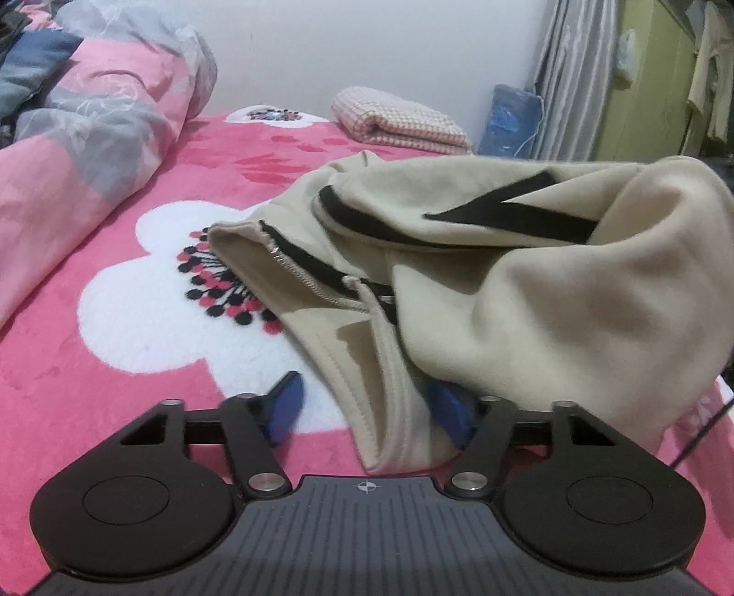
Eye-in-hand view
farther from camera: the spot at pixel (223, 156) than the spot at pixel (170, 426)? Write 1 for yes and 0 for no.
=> 1
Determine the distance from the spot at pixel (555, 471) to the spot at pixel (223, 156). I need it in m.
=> 0.474 m
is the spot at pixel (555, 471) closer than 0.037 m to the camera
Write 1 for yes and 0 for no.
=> 0
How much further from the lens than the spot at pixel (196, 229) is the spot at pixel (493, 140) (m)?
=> 1.152 m
